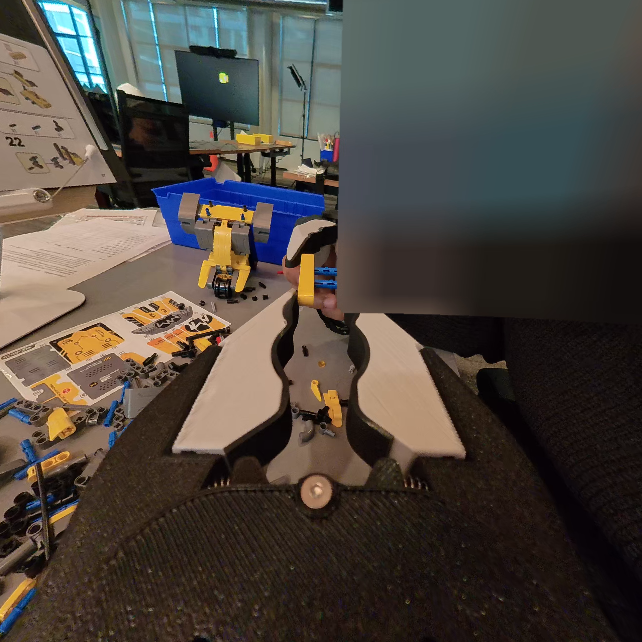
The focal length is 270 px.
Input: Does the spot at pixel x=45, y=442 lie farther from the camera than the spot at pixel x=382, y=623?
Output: yes
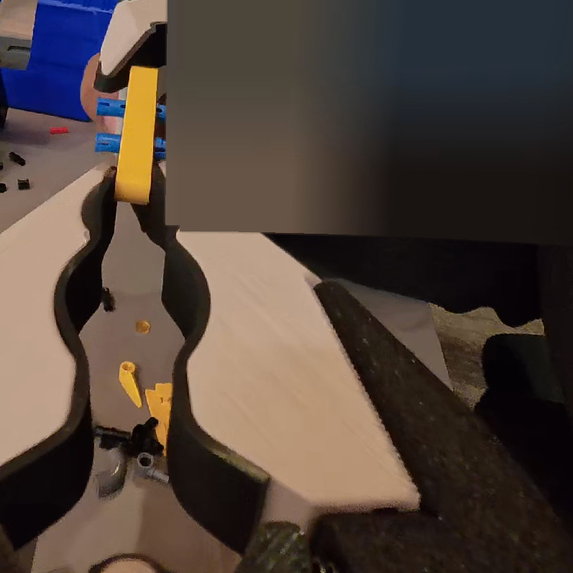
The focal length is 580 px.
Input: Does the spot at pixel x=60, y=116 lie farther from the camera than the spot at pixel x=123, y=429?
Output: yes
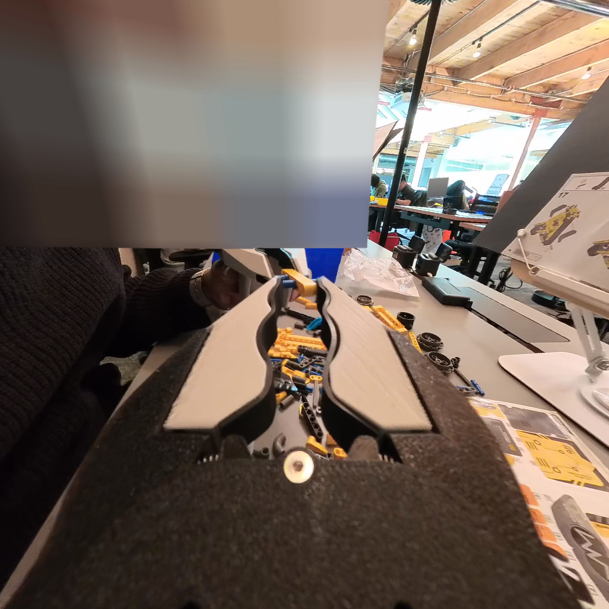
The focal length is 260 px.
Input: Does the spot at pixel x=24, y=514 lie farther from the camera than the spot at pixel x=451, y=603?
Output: yes
